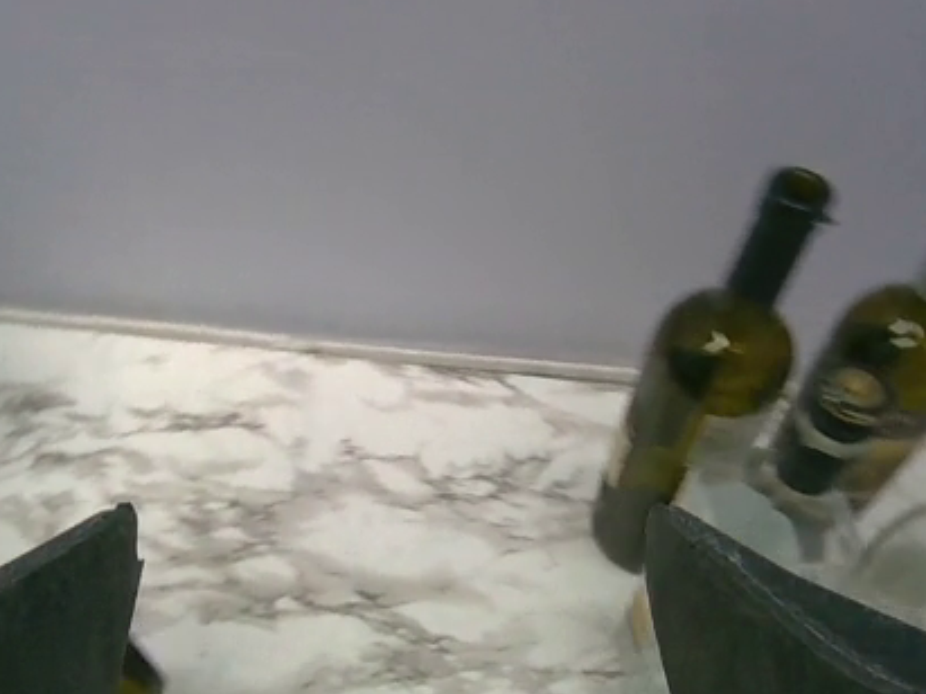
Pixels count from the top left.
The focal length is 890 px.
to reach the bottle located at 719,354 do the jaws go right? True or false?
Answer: true
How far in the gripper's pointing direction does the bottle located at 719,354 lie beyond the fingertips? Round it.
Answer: It's 9 in.
